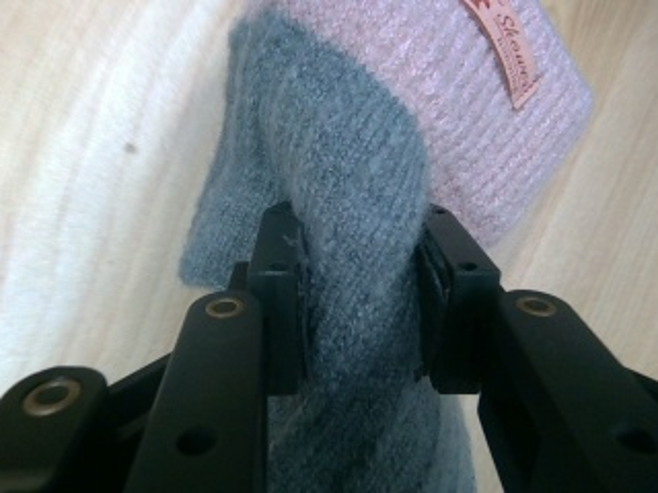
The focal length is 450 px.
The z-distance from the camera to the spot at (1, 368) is 15 cm.
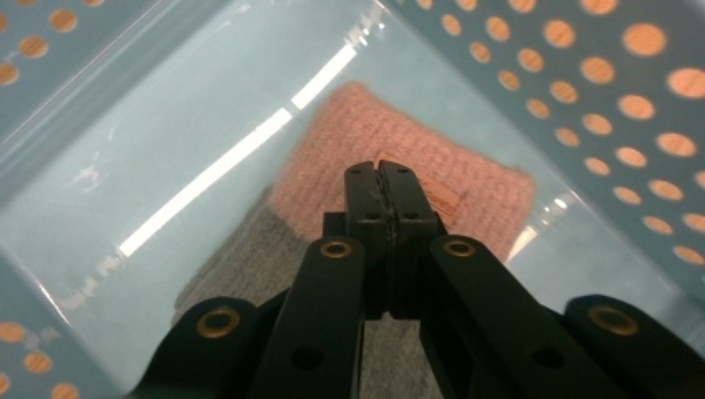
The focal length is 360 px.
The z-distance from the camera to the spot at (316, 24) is 16 cm.
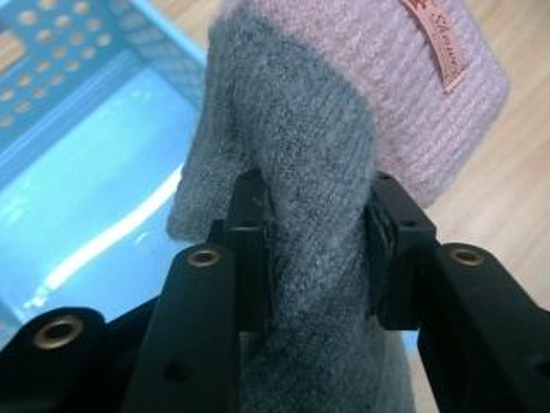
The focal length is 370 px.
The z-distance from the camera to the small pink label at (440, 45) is 11 cm.
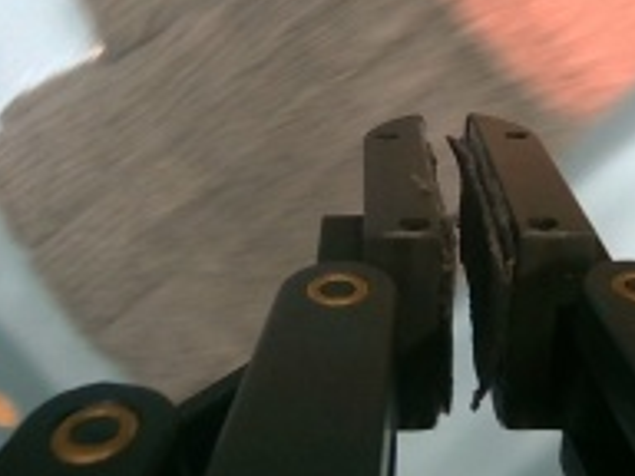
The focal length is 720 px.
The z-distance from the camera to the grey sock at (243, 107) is 17 cm.
